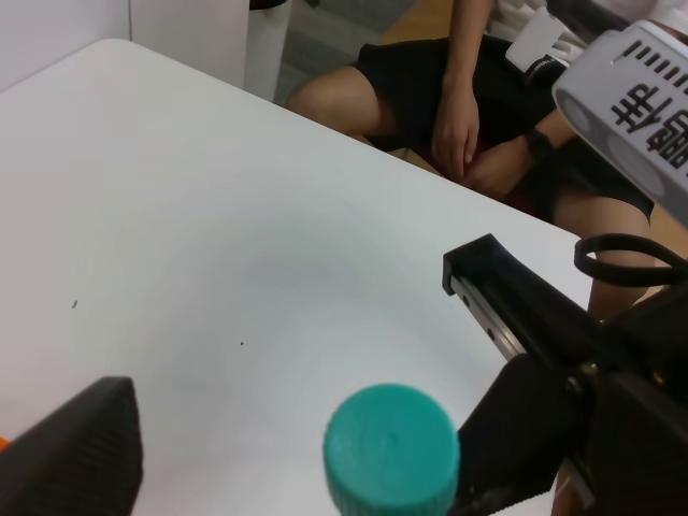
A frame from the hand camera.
Q1. Based on this photo, what's the distance between the surface at (410,85) and the surface at (318,108)? I need it in millimetres.
A1. It comes to 172 mm.

Q2. camera to the seated person at (452,119) distance pls
I need it in millimetres.
A2. The seated person at (452,119) sits about 1111 mm away.

Q3. Estimate the camera's range to the surface at (318,108). I need it in millimetres.
A3. Maybe 1078 mm.

